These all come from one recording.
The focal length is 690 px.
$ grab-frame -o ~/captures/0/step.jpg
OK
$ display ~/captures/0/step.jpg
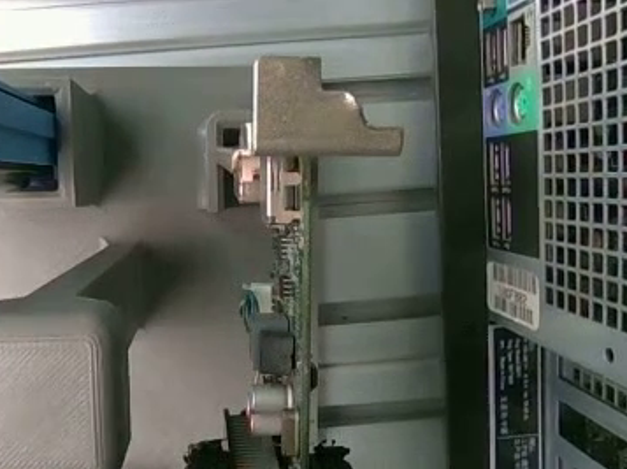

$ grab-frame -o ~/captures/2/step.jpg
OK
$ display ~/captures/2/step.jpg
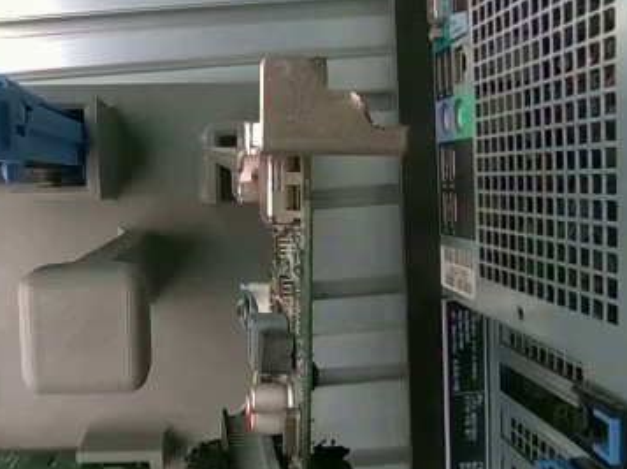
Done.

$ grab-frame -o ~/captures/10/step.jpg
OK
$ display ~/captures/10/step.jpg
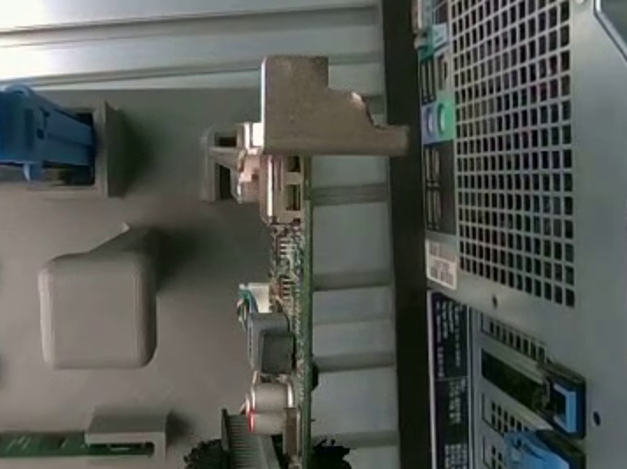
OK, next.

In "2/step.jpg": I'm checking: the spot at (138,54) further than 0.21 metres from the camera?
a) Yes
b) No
a
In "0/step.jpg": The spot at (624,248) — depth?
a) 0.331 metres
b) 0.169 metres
b
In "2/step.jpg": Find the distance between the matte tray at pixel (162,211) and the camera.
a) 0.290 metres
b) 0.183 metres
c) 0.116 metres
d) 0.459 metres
a
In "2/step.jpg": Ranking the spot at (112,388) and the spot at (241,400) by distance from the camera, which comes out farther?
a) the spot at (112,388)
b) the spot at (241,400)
b
